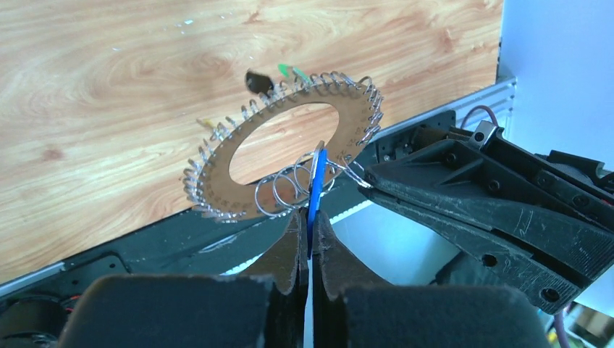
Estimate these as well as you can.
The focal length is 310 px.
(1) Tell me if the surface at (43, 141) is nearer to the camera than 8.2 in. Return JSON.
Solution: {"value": false}
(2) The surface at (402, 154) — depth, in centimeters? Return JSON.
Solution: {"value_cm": 57.7}
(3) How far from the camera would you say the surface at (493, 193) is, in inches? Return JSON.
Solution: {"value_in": 7.1}
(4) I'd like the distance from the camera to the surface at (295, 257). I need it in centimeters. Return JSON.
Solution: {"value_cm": 8.9}
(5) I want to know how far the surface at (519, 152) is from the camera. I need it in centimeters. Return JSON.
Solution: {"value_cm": 18.5}
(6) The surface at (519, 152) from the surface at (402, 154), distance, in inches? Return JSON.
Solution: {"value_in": 15.6}
